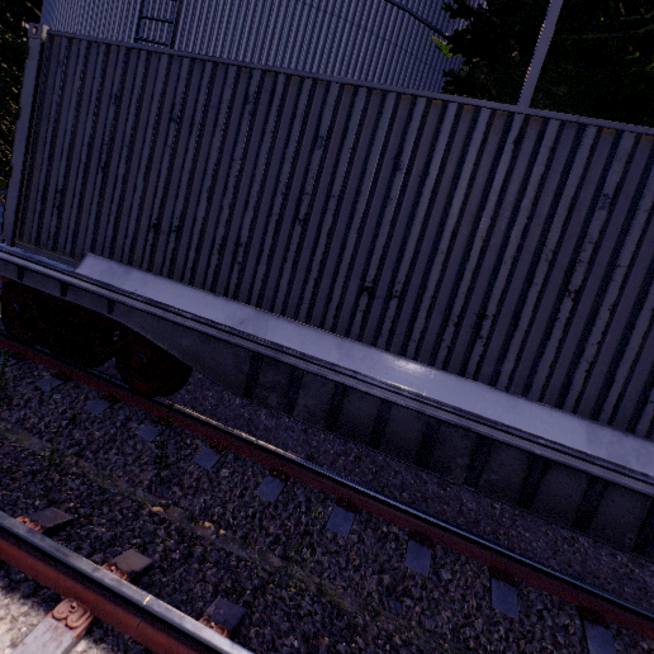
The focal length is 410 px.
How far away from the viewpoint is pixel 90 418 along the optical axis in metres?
4.64

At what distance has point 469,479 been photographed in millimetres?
3845

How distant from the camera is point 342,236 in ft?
12.9

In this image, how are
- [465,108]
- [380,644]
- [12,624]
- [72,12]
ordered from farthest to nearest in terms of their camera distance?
[72,12]
[465,108]
[380,644]
[12,624]

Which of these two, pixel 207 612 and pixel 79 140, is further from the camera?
pixel 79 140

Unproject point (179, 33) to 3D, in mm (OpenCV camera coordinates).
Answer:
(-3683, -7313, 9512)

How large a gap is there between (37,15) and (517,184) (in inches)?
861

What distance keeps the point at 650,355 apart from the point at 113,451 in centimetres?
507

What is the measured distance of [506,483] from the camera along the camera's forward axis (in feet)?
12.4

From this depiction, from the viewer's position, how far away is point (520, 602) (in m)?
3.82

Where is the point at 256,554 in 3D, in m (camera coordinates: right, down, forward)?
(-0.61, 1.96, 3.66)

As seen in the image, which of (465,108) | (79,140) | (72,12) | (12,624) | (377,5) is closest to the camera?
(12,624)

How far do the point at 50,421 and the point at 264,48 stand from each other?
954 cm

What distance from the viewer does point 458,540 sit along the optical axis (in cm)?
418

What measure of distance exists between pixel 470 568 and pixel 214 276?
12.5ft

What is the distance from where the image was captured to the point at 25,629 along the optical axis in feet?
8.08

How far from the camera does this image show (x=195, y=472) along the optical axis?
4300mm

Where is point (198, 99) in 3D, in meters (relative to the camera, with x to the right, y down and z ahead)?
(-1.36, -2.41, 4.09)

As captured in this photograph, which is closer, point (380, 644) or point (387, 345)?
point (380, 644)

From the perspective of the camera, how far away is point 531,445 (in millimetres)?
3540

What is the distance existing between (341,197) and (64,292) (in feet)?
11.6

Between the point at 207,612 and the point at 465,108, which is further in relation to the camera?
the point at 465,108

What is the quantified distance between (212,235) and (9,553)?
3051 mm
